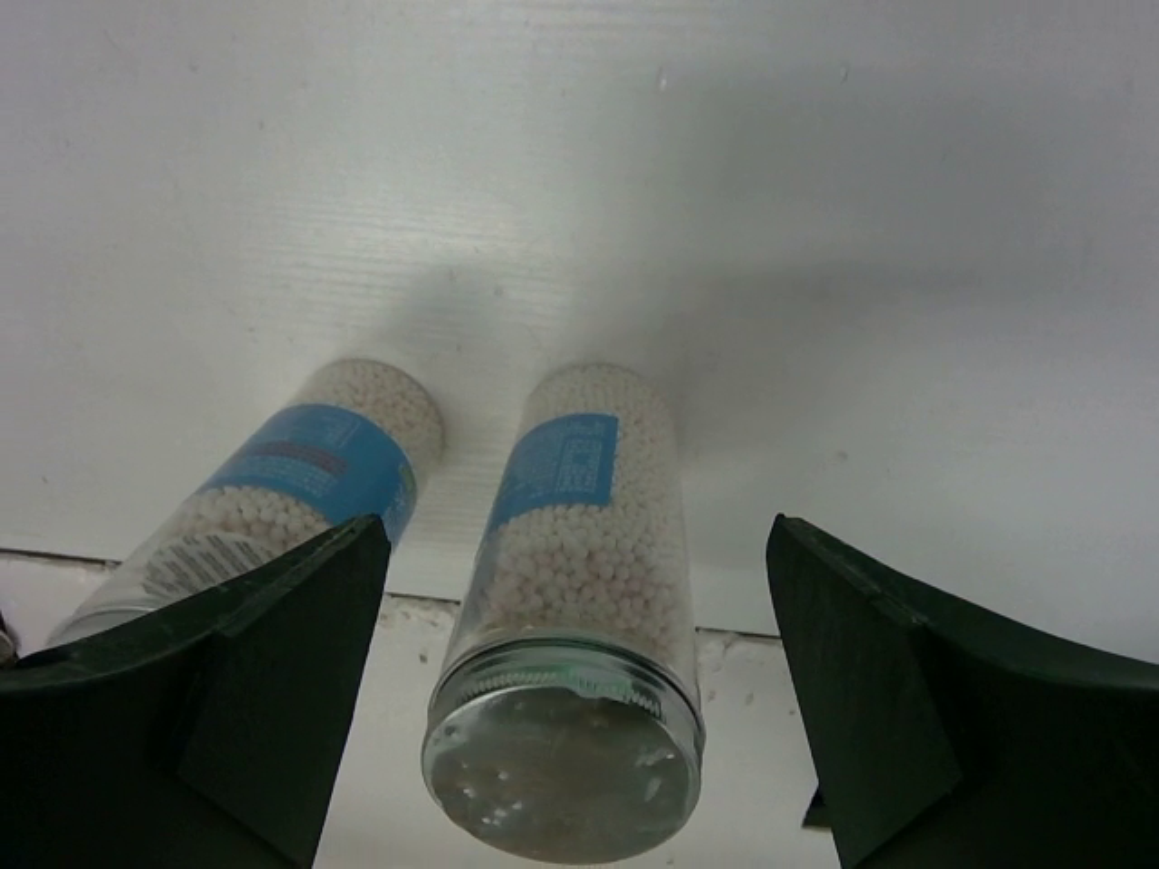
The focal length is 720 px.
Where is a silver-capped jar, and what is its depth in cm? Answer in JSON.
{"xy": [565, 743], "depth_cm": 13.6}
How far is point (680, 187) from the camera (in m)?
0.227
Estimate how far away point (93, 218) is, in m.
0.248
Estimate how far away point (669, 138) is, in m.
0.220
